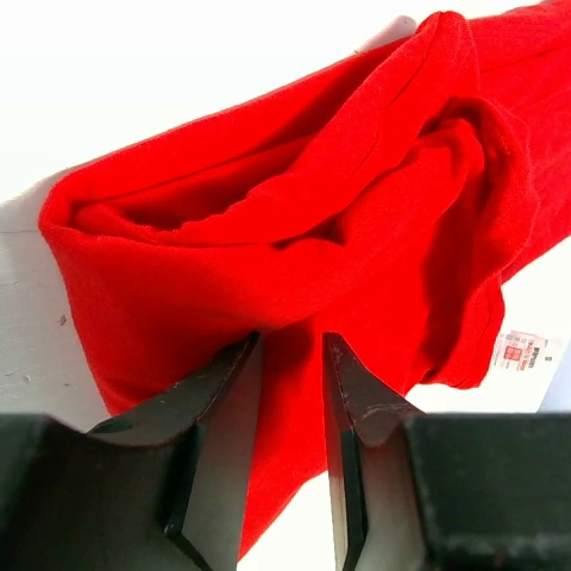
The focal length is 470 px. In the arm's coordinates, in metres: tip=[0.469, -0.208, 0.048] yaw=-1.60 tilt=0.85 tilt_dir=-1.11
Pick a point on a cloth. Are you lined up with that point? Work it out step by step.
Cloth: at (364, 202)
Where the gripper would land if lowered vertically: (274, 333)
Error right in the picture: about 0.033 m
Error up in the picture: about 0.039 m
Picture right, in the arm's axes = (cos(yaw), sin(yaw)) = (cos(-1.60), sin(-1.60)) = (-0.029, -1.000)
Picture up, in the arm's axes = (-sin(yaw), cos(yaw)) = (1.000, -0.029)
Move = error right * picture right + error up * picture up = 0.033 * (-0.029, -1.000) + 0.039 * (1.000, -0.029) = (0.038, -0.034) m
New position = tip + move = (0.469, -0.208) + (0.038, -0.034) = (0.507, -0.242) m
Length of the move = sqrt(0.038^2 + (-0.034)^2) = 0.051 m
Lined up (within 0.02 m)? 0.051 >= 0.02, so no
